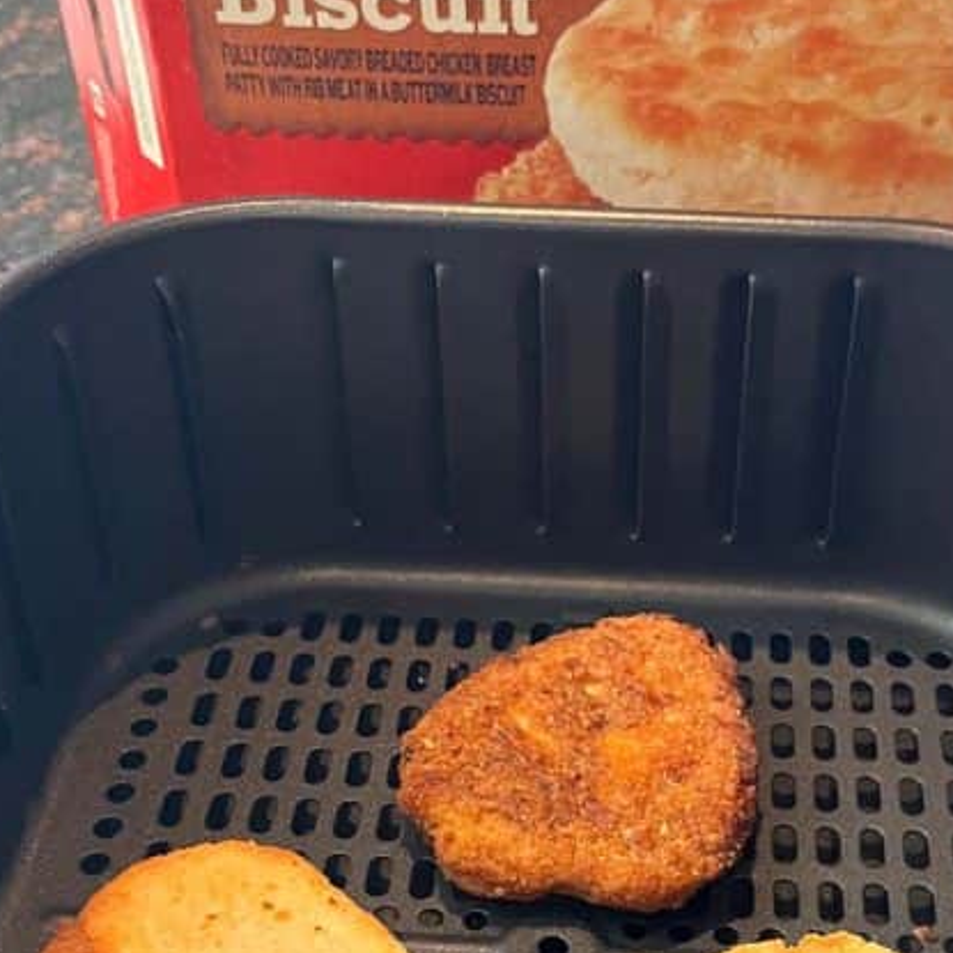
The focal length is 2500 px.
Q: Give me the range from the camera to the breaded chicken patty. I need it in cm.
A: 51.1 cm
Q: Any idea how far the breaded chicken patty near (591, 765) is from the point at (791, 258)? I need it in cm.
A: 11.3 cm
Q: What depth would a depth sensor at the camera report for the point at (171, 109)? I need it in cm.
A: 54.3 cm
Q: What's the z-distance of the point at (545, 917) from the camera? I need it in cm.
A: 49.9 cm
